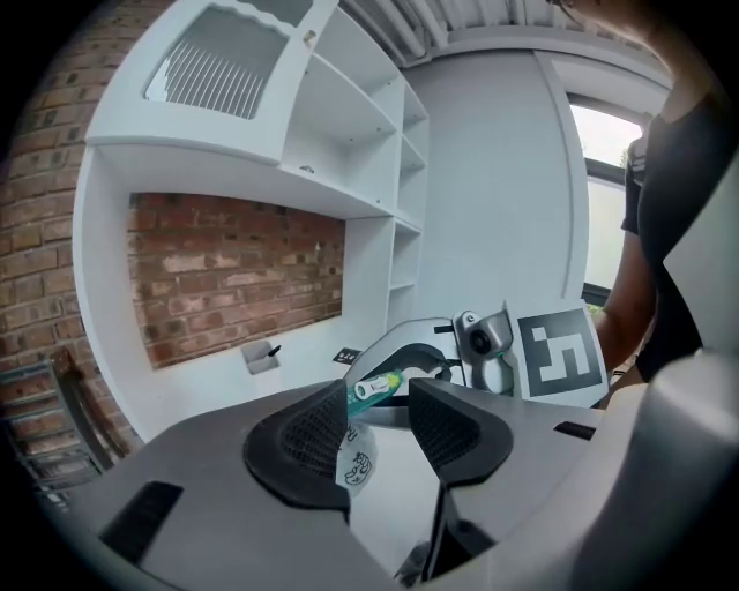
Determine whether point (490, 334) is positioned farther from the camera than point (495, 266).
Answer: No.
Which sits in front relative to the camera, point (427, 440) or point (450, 373)?
Answer: Point (427, 440).
What is the distance between the camera and point (379, 212) in centimeters? Don't use digits.
Answer: Fifty-five centimetres.
Point (365, 420) is how far from the camera in centimeters? Don't use digits.
Answer: Eleven centimetres.
